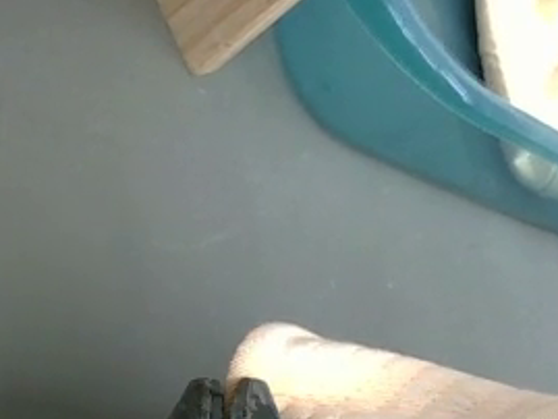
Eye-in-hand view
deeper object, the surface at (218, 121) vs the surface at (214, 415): the surface at (218, 121)
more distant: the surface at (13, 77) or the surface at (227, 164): the surface at (227, 164)
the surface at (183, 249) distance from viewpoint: 31.1 cm
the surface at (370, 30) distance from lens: 31.1 cm
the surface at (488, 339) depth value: 41.3 cm
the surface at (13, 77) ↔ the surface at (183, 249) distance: 8.8 cm
